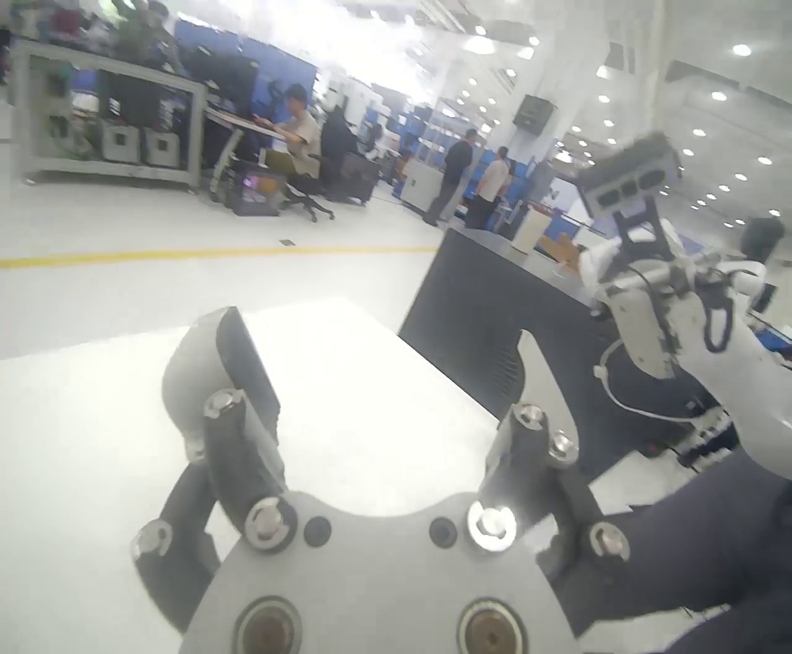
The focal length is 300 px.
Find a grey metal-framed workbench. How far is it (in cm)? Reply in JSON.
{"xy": [114, 172], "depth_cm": 223.7}
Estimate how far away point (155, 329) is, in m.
1.355
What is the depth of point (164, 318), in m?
1.423
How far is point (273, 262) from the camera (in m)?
2.283
